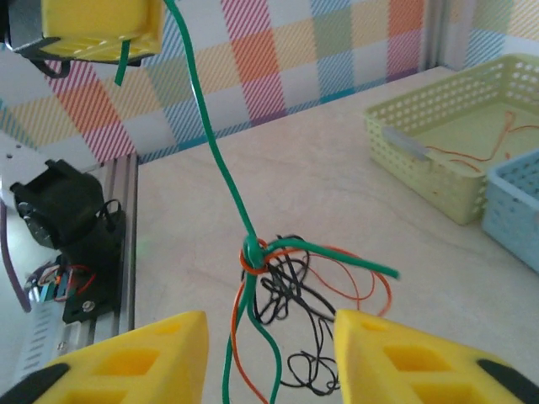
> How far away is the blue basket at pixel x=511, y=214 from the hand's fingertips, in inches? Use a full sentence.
The distance separating the blue basket at pixel x=511, y=214 from the fingertips is 13.1 in.
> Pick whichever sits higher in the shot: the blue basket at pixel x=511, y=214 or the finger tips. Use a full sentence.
The blue basket at pixel x=511, y=214 is higher in the shot.
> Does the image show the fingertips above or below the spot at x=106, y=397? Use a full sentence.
In the image, the fingertips are above the spot at x=106, y=397.
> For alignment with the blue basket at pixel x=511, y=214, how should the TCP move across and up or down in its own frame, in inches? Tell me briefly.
It's 9.4 in right and 3.1 in down.
